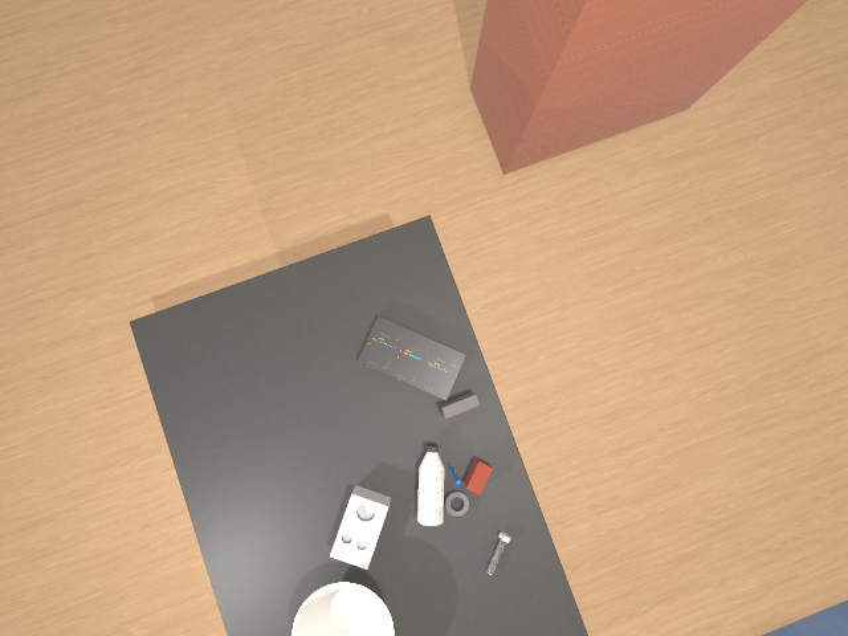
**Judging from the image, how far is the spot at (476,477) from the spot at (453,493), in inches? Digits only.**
2.8

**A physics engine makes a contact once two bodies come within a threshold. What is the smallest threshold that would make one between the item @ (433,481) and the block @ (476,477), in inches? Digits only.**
1.9

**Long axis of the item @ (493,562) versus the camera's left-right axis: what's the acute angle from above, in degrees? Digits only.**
65

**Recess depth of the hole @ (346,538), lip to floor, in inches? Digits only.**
0.5

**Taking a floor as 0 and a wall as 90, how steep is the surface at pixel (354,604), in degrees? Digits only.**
0

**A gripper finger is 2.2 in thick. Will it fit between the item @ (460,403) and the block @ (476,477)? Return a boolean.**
True

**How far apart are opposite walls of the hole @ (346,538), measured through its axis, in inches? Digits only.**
0.9

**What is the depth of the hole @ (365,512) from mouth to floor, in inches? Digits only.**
0.5

